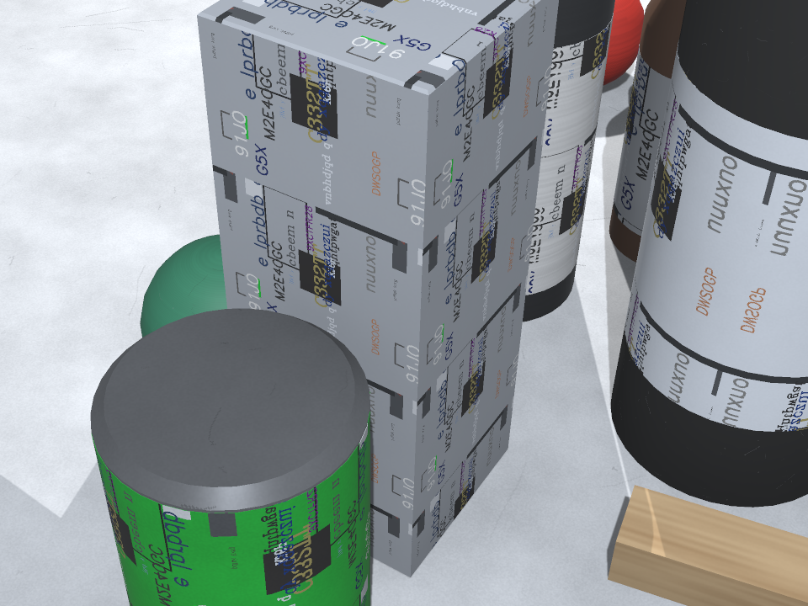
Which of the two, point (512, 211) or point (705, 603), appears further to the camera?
point (705, 603)

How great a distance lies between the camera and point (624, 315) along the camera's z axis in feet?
1.68

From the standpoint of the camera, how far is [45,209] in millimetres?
558

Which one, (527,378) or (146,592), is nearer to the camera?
(146,592)

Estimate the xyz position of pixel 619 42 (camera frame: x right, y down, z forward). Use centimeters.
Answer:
(10.9, -13.2, 61.0)

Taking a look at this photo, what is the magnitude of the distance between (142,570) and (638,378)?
0.19 metres

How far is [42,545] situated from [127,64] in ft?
1.06

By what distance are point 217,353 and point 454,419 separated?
0.296ft

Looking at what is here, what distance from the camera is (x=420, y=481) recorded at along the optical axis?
0.38 metres

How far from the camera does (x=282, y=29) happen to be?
0.30 m

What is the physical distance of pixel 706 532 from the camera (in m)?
0.40

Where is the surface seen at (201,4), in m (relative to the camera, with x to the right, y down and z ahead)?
(-0.119, -0.176, 0.710)

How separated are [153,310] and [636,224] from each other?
216 millimetres

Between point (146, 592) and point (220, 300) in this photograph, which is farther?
point (220, 300)

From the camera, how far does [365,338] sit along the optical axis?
347mm

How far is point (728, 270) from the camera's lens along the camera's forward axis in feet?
1.22

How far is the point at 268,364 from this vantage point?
32.7 centimetres
